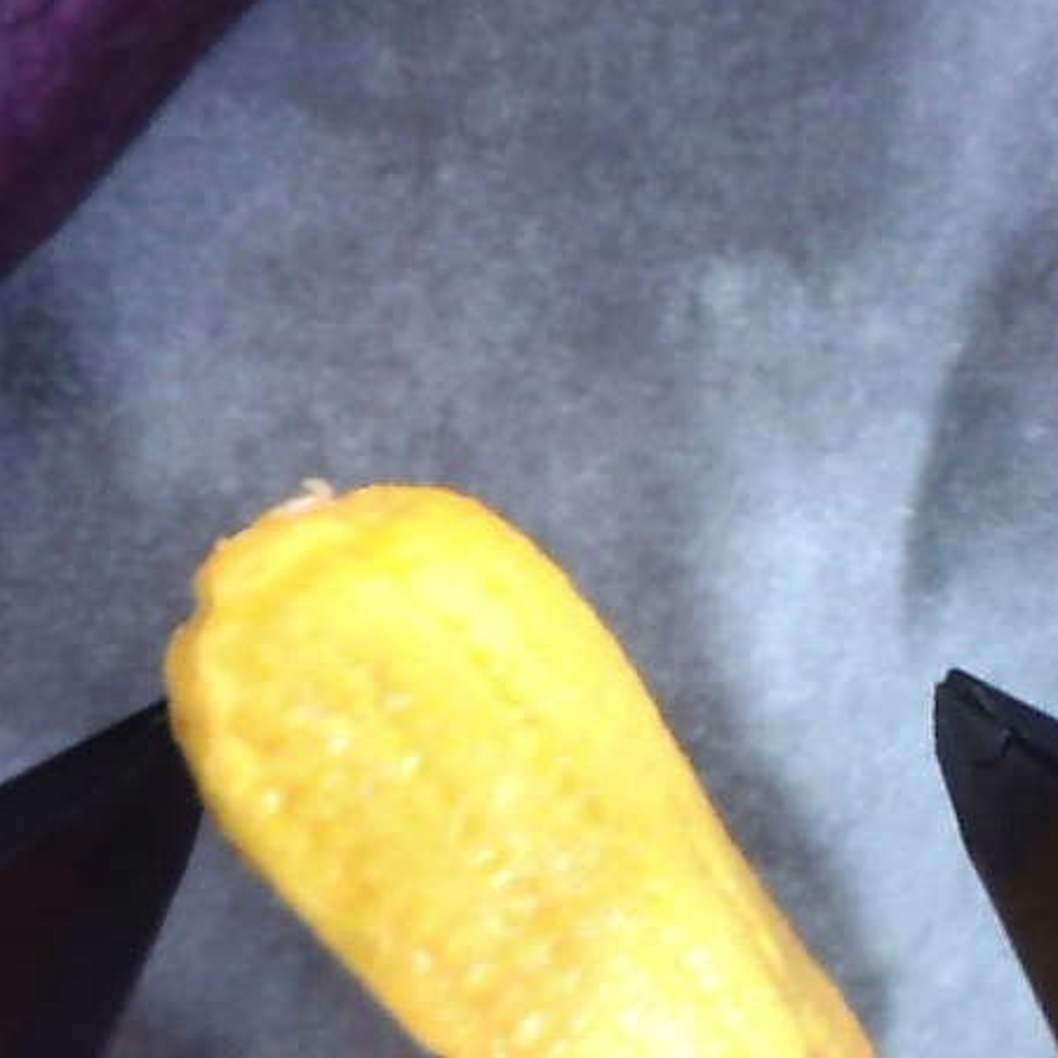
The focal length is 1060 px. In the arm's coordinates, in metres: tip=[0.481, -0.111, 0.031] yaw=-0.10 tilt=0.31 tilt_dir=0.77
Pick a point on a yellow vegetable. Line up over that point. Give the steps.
Yellow vegetable: at (494, 824)
Where the gripper would land: (579, 711)
Error right in the image ≈ -0.014 m
Error up in the image ≈ -0.002 m
Image right, in the arm's axes = (cos(yaw), sin(yaw)) = (cos(-0.10), sin(-0.10)) = (0.995, -0.100)
Image up, in the arm's axes = (-sin(yaw), cos(yaw)) = (0.100, 0.995)
Move = error right × image right + error up × image up = -0.014 × (0.995, -0.100) + (-0.002) × (0.100, 0.995) = (-0.014, -0.001) m
Target = tip + move = (0.481, -0.111) + (-0.014, -0.001) = (0.467, -0.112) m
Distance to move = √((-0.014)² + (-0.001)²) = 0.014 m
Lined up to begin with (within 0.02 m)? 0.014 < 0.02, so yes
